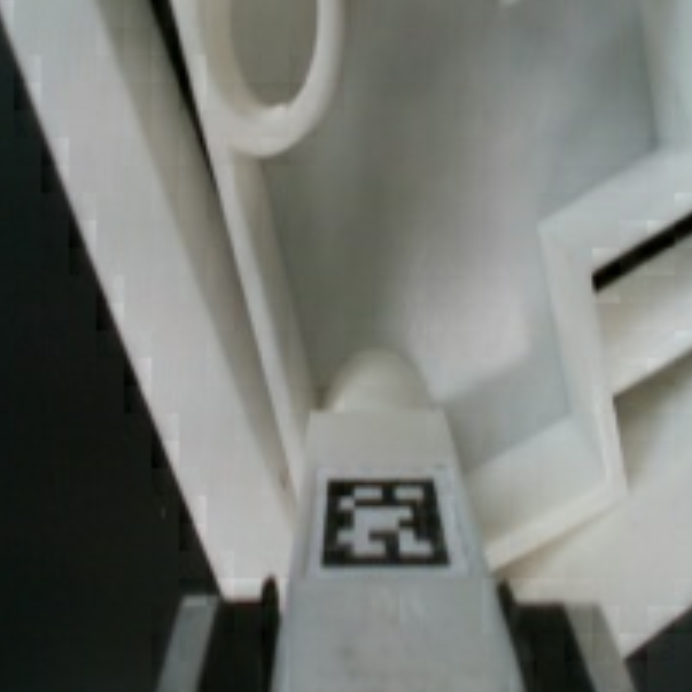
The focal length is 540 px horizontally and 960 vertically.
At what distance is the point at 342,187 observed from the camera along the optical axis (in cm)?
14.7

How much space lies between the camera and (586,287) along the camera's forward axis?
120 mm

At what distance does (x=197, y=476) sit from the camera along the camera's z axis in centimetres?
13.3

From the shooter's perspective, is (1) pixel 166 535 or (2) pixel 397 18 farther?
(1) pixel 166 535

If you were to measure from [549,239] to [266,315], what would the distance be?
2.77 inches

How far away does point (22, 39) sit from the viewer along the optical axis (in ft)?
0.405

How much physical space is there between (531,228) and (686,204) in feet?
0.114

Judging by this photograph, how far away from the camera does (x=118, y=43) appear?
0.126m

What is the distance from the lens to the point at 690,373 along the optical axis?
0.134 metres

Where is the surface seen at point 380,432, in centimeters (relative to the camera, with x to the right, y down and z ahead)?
(0.7, 0.9, 10.5)

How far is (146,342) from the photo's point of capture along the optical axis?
0.427 ft

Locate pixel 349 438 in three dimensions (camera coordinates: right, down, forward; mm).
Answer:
(1, 10, 103)

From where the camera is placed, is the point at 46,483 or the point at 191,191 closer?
the point at 191,191

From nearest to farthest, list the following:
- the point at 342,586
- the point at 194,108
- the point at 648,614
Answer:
the point at 342,586, the point at 648,614, the point at 194,108

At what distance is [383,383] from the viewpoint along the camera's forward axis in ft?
0.491

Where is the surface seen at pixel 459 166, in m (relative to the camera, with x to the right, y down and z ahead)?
(0.030, -0.026, 0.143)

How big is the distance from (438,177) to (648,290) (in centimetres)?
5.3

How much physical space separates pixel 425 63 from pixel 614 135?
49 mm

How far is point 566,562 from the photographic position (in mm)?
127

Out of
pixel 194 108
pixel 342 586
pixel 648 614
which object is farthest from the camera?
pixel 194 108

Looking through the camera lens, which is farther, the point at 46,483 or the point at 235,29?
the point at 46,483
